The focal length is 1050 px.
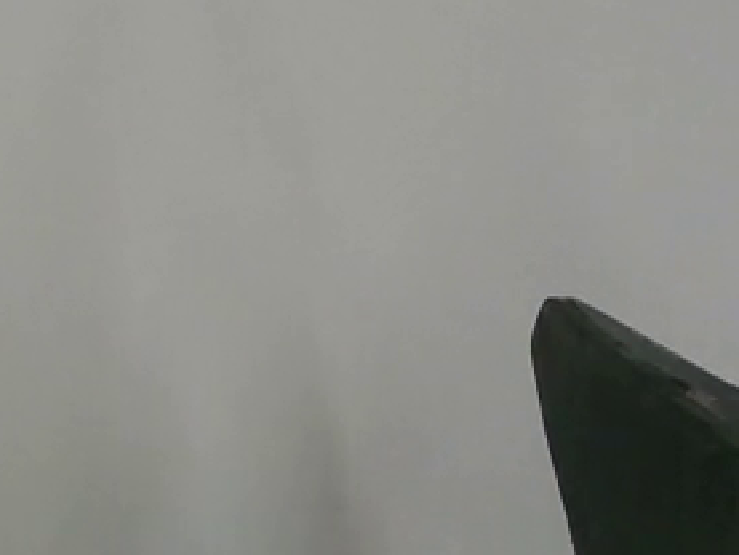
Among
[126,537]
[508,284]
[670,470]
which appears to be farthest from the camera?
[508,284]

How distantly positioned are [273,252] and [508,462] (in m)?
0.083

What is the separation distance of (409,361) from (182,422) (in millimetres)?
61

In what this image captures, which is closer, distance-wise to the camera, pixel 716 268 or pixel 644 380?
pixel 644 380

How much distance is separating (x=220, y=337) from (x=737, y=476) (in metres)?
0.194

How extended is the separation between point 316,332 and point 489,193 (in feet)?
0.219

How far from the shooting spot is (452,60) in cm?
32.5

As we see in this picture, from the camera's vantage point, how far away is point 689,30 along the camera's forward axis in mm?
339

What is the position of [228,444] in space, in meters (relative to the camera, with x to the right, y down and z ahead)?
(-0.036, 0.042, 0.266)

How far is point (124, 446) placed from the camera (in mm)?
263

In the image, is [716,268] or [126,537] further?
[716,268]

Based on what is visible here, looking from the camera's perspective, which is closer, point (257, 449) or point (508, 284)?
point (257, 449)

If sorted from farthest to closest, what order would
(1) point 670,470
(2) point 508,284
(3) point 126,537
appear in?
(2) point 508,284
(3) point 126,537
(1) point 670,470

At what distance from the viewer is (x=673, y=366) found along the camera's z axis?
123 millimetres

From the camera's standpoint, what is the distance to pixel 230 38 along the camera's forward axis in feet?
1.051

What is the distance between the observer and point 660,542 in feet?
0.379

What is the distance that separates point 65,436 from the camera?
0.860ft

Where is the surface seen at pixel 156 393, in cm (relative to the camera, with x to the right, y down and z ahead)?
(-5.5, 3.0, 27.0)

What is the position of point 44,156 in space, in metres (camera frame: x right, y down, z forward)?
(-0.095, -0.035, 0.296)

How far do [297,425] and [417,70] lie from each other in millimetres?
118

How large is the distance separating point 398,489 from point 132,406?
2.77 inches

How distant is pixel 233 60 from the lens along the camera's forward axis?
0.317m

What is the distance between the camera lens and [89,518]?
0.254 metres
